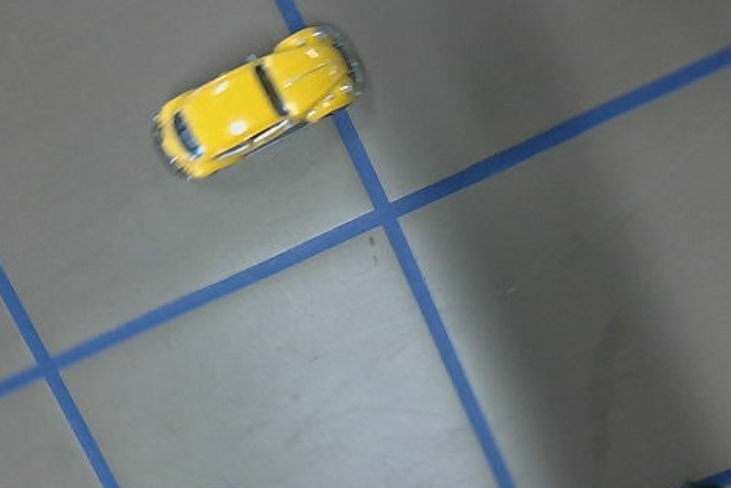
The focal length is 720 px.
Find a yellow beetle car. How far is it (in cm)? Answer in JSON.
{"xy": [284, 91], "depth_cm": 40.1}
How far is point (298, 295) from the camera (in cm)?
45.1
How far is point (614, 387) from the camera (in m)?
0.45
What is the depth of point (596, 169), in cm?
42.7
